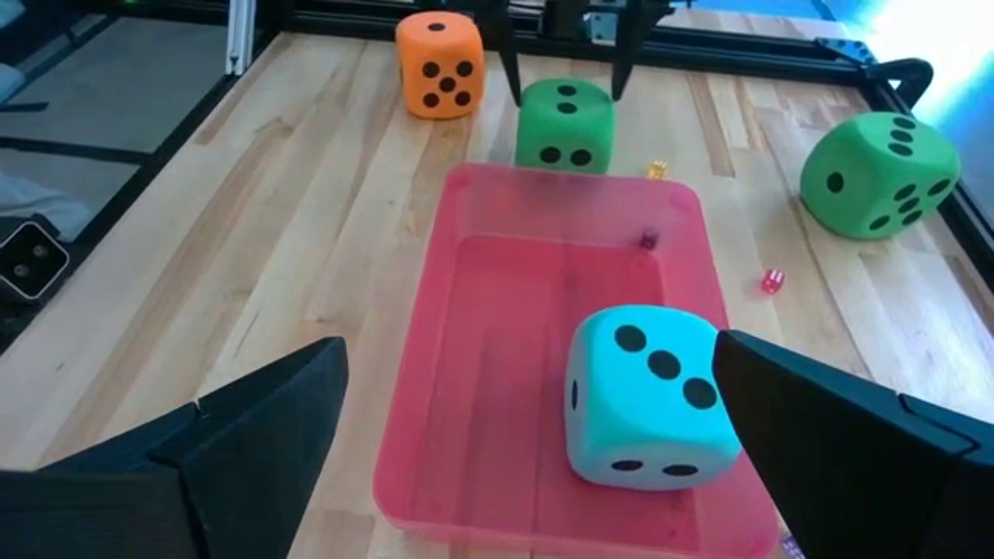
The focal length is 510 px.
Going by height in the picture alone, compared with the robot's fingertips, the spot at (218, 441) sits lower.
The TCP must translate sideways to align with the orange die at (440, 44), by 6 cm left.
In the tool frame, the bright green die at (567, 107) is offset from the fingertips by 5 cm right, 4 cm up and 33 cm forward.
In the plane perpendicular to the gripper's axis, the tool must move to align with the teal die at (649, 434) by 6 cm right and 10 cm down.
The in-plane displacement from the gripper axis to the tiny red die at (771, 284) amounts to 21 cm right and 9 cm down.
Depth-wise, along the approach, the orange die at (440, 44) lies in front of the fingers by 43 cm.
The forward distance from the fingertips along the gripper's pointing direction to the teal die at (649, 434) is 10 cm.
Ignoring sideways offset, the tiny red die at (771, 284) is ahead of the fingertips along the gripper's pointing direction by 27 cm.
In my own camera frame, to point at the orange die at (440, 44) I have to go up.
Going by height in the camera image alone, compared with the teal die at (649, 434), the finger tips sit higher.
